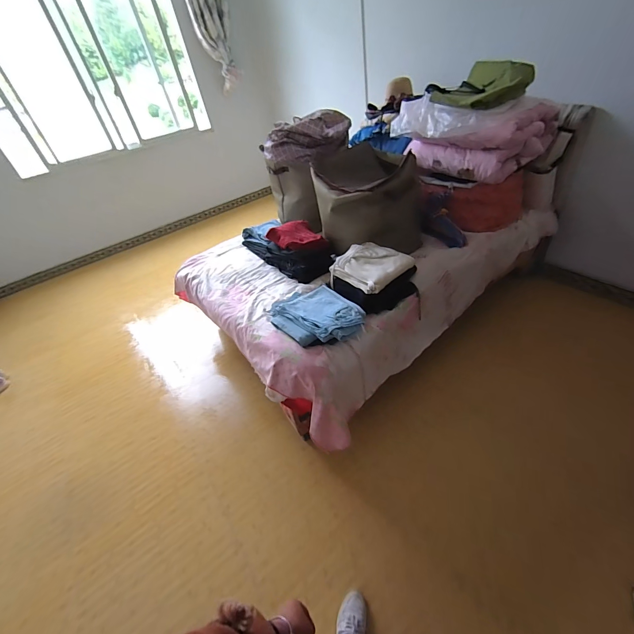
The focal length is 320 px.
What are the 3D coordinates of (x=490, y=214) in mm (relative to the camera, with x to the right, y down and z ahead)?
(950, -562, 1760)

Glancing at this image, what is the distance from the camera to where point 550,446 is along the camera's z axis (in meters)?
1.500

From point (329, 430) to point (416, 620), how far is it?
665 mm

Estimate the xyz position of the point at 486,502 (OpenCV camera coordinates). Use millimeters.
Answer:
(703, 767, 1330)

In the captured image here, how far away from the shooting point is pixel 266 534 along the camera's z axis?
4.387ft

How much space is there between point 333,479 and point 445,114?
1.797m

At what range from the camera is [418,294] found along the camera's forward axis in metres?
1.512

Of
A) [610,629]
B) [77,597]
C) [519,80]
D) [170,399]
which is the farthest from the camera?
[170,399]

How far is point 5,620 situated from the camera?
121.8 centimetres

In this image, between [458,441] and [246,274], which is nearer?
[458,441]

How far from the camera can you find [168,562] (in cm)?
132.4

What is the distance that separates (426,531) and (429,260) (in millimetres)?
1192

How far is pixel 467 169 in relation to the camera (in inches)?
64.21

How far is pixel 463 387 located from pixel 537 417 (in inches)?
14.42

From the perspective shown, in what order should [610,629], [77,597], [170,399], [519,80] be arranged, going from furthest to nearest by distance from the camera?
[170,399]
[519,80]
[77,597]
[610,629]

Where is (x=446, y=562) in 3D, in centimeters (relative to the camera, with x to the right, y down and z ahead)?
(46.8, 88.8, 116.0)

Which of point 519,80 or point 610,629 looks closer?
point 610,629

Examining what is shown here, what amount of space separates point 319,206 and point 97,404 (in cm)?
182.7

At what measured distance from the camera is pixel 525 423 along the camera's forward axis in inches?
64.47

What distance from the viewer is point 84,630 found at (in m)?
1.174

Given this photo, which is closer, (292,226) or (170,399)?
(292,226)

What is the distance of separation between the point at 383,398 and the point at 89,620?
4.953 ft

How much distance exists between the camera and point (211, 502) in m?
1.459
